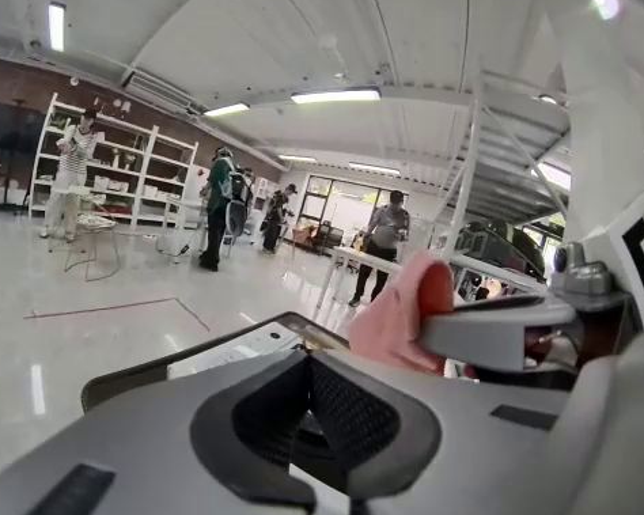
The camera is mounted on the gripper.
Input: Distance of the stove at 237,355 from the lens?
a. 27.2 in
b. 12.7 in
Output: b
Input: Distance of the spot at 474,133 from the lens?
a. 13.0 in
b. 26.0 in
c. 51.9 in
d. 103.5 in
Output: b
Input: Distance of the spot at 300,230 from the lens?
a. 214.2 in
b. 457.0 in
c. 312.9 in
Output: a
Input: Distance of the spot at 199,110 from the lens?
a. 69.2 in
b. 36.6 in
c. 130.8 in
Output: c
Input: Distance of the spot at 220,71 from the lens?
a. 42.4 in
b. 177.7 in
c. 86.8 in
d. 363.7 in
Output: c
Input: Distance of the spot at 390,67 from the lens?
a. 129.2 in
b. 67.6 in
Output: b
